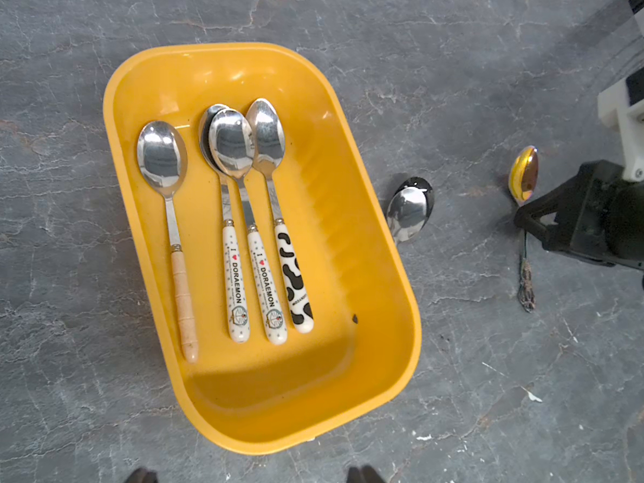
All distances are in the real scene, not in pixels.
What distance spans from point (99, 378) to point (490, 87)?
0.507 meters

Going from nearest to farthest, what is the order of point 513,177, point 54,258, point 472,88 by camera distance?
point 54,258 < point 513,177 < point 472,88

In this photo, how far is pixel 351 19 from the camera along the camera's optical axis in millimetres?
430

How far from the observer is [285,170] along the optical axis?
0.320m

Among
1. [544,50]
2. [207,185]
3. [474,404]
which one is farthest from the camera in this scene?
[544,50]

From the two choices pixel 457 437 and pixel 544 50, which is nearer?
pixel 457 437

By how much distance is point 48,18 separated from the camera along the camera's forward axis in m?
0.276

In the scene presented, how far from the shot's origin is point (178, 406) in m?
0.225

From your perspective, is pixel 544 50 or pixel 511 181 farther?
pixel 544 50

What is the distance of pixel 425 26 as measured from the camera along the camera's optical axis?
1.574ft

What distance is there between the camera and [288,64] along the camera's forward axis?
0.284 m

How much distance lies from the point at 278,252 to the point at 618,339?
382mm

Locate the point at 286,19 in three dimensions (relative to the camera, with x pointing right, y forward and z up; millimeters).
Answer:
(-41, 389, 210)

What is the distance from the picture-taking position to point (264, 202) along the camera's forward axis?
303 millimetres

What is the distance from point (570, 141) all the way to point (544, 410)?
315mm

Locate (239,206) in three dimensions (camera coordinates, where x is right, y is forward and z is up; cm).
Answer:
(-6.9, 29.2, 2.6)

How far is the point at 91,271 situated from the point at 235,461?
16.0 centimetres

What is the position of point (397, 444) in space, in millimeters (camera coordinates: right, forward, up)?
(57, 289, -150)

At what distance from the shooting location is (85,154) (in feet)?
0.833

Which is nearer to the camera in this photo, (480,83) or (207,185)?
(207,185)

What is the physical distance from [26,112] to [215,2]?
203 millimetres

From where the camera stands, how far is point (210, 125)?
28.0 centimetres

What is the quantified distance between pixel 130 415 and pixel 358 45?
399mm
